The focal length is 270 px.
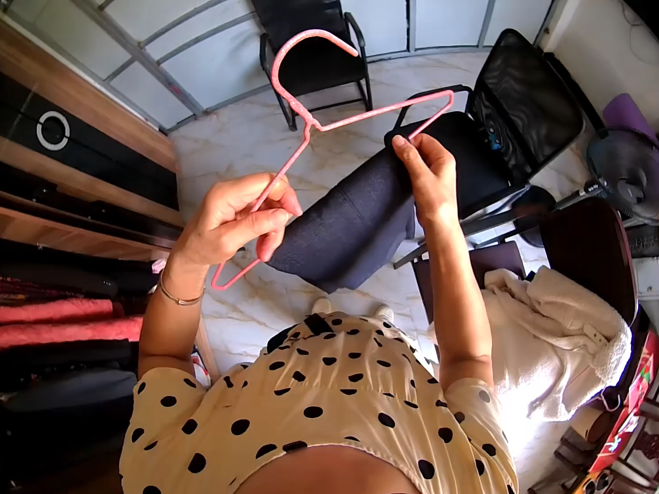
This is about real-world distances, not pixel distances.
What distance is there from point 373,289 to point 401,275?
165 millimetres

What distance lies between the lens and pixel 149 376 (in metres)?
0.25

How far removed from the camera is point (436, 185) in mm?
292

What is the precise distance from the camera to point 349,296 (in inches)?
54.14

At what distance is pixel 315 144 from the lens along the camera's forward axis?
61.61 inches

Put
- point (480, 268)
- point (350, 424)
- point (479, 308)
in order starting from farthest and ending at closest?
point (480, 268) > point (479, 308) > point (350, 424)

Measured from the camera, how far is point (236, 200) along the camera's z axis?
227 mm

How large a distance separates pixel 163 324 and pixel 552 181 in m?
2.06

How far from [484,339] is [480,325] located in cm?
2.7

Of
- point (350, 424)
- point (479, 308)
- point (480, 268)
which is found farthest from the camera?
point (480, 268)

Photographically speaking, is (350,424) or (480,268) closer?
(350,424)

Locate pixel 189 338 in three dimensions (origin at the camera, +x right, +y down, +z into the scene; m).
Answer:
(-0.185, 0.121, 0.316)

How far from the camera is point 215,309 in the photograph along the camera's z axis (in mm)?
1566

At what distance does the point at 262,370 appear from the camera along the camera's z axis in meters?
0.29

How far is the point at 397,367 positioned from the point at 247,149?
5.660 ft

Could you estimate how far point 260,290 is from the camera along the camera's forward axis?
4.999 feet

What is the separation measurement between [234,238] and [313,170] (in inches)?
57.00

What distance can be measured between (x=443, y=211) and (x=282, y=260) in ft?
0.68

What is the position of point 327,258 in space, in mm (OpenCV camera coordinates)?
(-3, 18, 408)

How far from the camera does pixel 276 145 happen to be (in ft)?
5.47

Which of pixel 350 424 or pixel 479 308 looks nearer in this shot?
pixel 350 424

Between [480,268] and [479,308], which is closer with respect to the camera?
[479,308]

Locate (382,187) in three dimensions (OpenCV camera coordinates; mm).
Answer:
(65, -74, 329)
